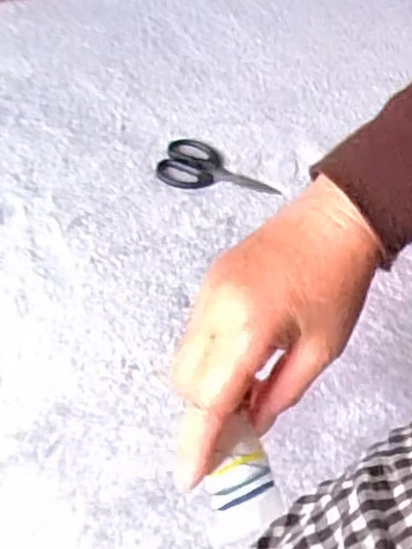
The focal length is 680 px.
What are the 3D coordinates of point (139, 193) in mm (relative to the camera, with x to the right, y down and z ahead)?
(-60, -76, 632)

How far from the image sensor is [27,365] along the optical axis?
0.517 m

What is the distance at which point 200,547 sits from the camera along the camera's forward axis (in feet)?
1.450

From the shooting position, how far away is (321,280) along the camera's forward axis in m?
0.307

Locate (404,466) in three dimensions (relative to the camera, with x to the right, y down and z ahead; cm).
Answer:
(11.0, 10.5, 37.7)

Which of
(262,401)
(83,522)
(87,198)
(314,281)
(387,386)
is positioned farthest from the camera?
(87,198)

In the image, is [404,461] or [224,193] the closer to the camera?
[404,461]

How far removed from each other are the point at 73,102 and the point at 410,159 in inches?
18.72

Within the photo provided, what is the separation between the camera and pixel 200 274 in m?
0.577

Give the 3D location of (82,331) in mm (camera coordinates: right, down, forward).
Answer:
(-91, 40, 535)

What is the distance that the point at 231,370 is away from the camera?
0.996ft

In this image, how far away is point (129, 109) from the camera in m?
0.706

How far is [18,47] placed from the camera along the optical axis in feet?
2.481

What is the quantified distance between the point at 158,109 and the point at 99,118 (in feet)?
0.199

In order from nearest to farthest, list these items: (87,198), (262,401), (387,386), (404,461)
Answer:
(262,401) < (404,461) < (387,386) < (87,198)

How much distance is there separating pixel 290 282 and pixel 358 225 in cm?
4.3

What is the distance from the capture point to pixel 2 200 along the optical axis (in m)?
0.613

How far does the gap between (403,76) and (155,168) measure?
0.313 metres

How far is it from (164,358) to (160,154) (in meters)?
0.229

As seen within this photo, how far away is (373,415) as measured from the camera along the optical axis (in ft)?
1.645

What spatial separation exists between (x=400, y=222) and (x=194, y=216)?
0.317 meters

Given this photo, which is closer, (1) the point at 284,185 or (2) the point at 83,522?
(2) the point at 83,522

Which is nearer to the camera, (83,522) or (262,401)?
(262,401)
